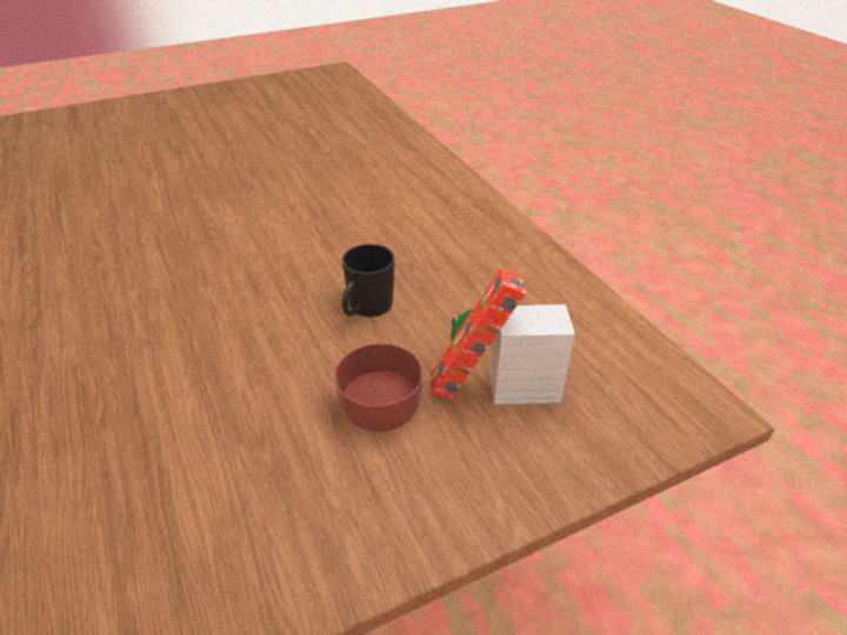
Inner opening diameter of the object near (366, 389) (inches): 5
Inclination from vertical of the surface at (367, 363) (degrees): 7
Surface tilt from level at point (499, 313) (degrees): 90
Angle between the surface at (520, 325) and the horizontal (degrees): 0
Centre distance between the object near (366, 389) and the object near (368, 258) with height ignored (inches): 9
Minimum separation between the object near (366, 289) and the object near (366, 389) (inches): 4
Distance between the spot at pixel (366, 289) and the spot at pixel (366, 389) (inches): 7
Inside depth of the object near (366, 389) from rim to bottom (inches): 2
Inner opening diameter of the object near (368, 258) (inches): 3
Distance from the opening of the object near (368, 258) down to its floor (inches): 4
